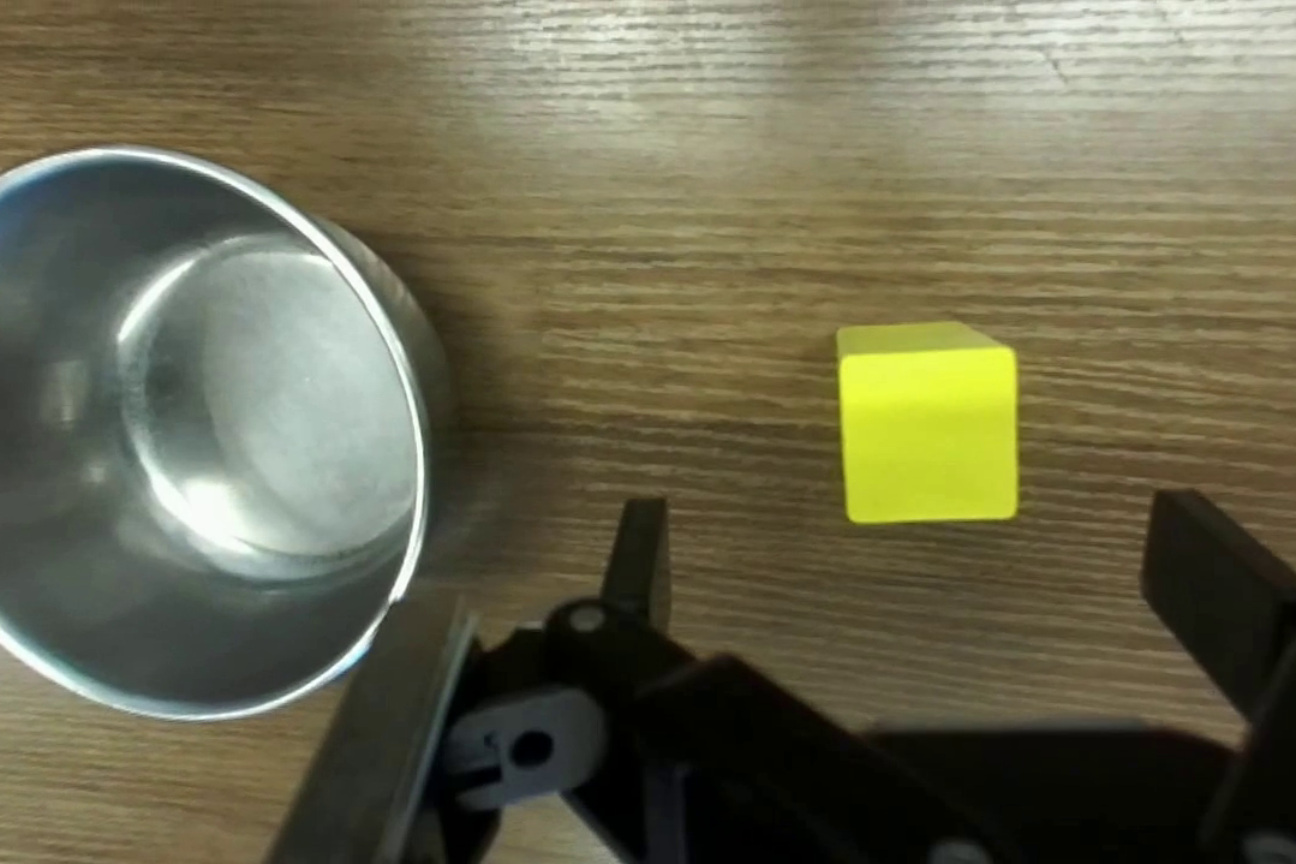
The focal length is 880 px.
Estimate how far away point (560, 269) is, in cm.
21.3
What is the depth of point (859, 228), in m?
0.20
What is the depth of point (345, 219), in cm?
21.5
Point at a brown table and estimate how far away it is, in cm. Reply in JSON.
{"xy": [705, 299], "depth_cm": 21.1}
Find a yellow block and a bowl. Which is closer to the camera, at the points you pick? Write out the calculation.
Yellow block: pixel (930, 439), depth ≈ 14.9 cm
Bowl: pixel (214, 433), depth ≈ 22.8 cm
Compare the depths: 14.9 < 22.8
Closer to the camera: yellow block
